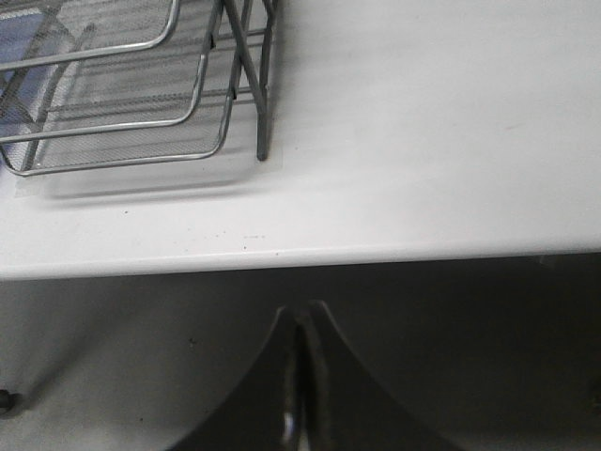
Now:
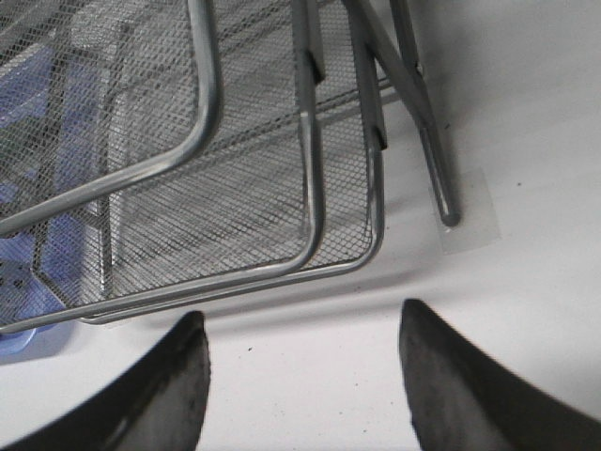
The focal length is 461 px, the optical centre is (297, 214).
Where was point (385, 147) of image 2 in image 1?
[235, 98]
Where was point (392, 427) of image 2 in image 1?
[202, 248]
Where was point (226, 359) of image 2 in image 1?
[108, 217]
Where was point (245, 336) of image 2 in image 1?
[125, 205]
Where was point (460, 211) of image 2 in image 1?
[267, 155]
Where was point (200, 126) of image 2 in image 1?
[164, 35]
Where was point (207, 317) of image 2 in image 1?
[101, 194]
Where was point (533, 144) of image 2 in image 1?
[307, 133]
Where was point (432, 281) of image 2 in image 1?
[243, 185]
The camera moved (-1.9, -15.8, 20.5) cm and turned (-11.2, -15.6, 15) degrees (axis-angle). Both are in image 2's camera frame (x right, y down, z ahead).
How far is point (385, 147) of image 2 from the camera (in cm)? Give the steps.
In image 1: (235, 98)
Lens distortion: small
With the camera's turn undone = (235, 98) rotated by (11.2, 15.6, -15) degrees = (318, 3)
Shift in y = 3 - 147 = -144 px
Pixels from centre = 3 - 214 = -211 px
Depth = (focal length * move down - pixels from centre * move ahead) / shift = (461 * (-15.8) - (-211) * 20.5) / (-144) = (-7283.8 - (-4325.5)) / (-144) = -2958.3 / (-144) = 20.5 cm
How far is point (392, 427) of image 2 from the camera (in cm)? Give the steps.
In image 1: (202, 248)
Lens distortion: small
With the camera's turn undone = (202, 248) rotated by (11.2, 15.6, -15) degrees = (328, 165)
Shift in y = 165 - 427 = -262 px
Pixels from centre = 165 - 214 = -49 px
Depth = (focal length * move down - pixels from centre * move ahead) / shift = (461 * (-15.8) - (-49) * 20.5) / (-262) = (-7283.8 - (-1004.5)) / (-262) = -6279.3 / (-262) = 24.0 cm
